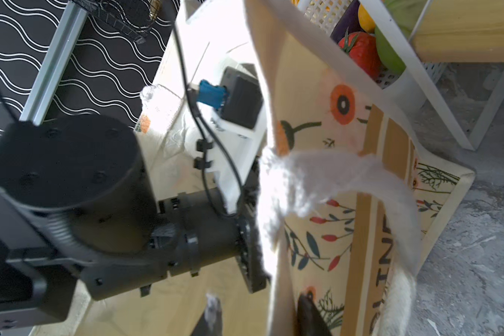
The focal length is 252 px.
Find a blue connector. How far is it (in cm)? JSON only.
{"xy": [212, 93], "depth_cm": 16.2}
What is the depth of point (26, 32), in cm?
44.7
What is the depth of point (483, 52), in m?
0.143
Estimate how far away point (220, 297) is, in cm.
27.6
